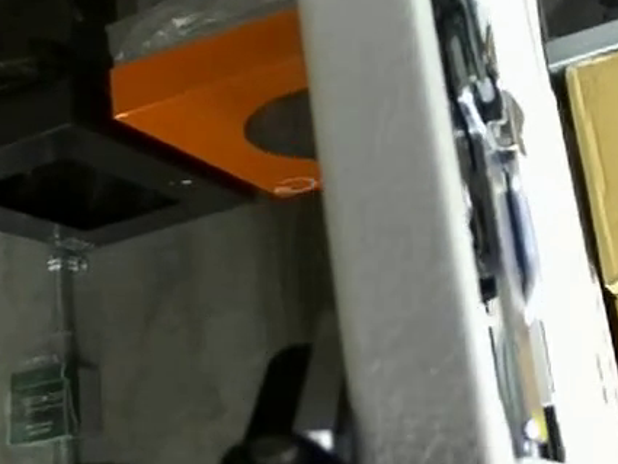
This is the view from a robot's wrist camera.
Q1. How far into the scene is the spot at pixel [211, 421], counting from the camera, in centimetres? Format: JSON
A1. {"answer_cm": 120}

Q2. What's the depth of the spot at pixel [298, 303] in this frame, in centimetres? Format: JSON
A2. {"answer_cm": 118}

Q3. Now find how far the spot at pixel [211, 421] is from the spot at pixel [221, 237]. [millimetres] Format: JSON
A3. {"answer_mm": 220}

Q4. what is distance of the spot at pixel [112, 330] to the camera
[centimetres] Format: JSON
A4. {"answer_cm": 128}

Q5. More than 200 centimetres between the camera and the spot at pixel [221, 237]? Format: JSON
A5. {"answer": false}

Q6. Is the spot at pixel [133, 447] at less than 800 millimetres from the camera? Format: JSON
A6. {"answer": false}

